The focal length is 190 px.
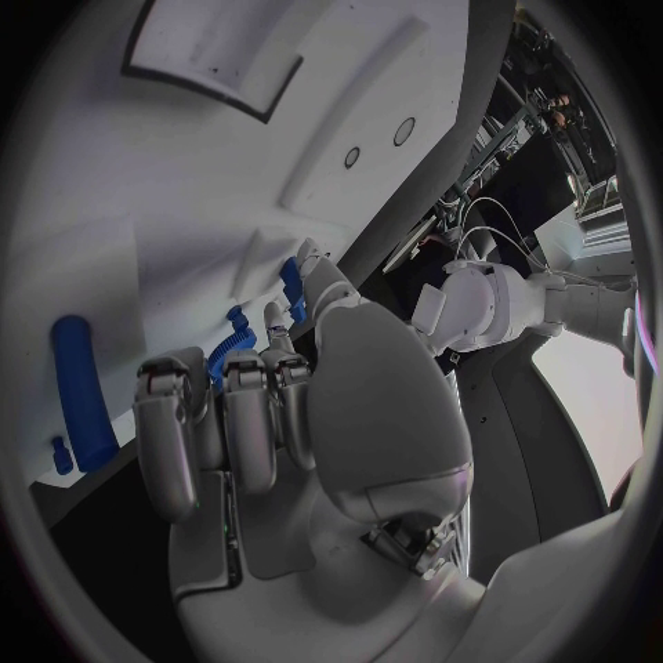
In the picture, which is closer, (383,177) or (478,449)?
(383,177)

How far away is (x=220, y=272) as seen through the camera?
0.10 m

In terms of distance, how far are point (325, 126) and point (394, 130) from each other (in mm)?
58

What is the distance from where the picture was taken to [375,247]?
14.60 inches

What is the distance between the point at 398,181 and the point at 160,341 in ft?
0.79

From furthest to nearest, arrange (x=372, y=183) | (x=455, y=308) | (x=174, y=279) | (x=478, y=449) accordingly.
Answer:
(x=478, y=449), (x=455, y=308), (x=372, y=183), (x=174, y=279)

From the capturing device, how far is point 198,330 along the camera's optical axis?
0.390ft

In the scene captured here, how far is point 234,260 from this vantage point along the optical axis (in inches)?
3.93

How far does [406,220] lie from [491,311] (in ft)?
0.88

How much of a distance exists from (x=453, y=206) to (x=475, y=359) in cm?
247.6

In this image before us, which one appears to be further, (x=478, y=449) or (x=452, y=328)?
(x=478, y=449)

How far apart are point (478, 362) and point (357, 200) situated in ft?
10.95

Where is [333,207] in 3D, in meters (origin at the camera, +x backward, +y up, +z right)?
(-0.125, 0.072, 0.005)

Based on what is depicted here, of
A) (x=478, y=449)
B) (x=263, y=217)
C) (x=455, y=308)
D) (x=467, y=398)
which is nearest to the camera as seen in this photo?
(x=263, y=217)

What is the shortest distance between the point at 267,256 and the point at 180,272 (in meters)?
0.06

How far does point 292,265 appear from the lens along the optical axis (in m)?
0.13

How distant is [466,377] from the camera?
8.041 ft

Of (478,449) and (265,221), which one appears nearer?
(265,221)

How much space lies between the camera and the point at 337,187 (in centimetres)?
10.7

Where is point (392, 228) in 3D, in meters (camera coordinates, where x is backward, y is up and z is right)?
(-0.350, 0.171, 0.139)

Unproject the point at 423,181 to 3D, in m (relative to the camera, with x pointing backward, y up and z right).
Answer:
(-0.244, 0.197, 0.160)

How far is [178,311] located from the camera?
0.09 meters

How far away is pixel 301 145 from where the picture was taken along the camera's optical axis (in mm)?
72
